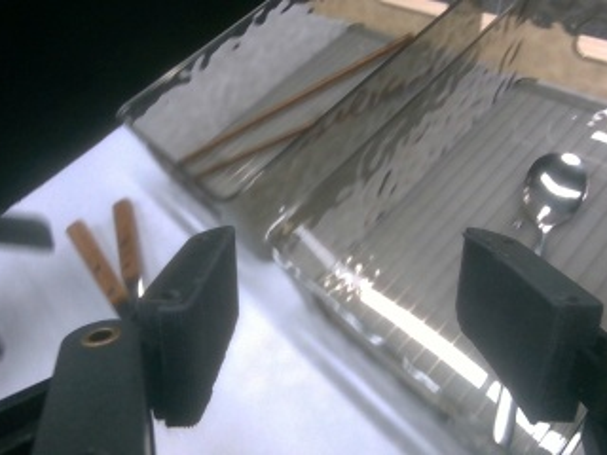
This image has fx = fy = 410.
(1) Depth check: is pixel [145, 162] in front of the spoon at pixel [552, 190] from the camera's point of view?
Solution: No.
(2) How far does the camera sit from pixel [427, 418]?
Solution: About 21.7 centimeters.
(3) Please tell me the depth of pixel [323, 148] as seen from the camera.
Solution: About 26.9 centimeters.
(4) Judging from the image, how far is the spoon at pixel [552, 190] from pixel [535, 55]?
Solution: About 12.8 centimeters.
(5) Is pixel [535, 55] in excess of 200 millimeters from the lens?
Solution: Yes.
